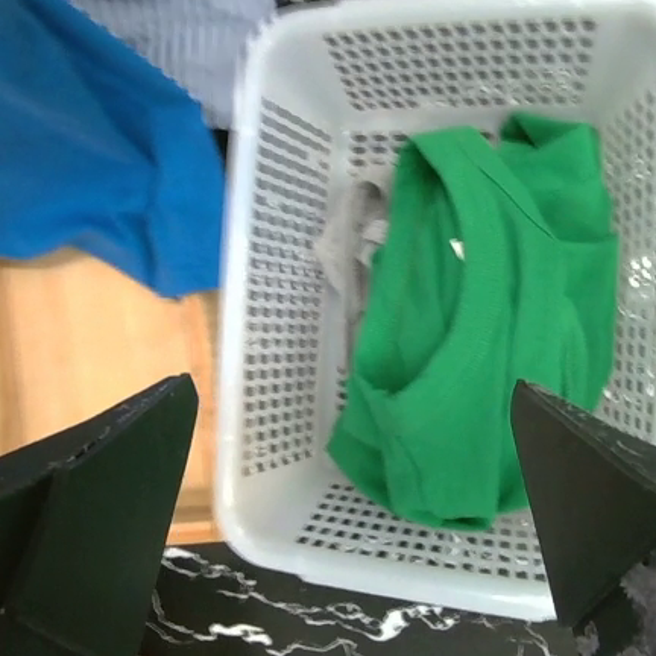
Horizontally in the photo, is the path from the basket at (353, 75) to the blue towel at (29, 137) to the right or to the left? left
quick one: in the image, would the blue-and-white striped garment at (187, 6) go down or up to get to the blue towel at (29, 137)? down
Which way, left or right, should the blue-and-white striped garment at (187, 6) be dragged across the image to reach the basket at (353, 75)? right
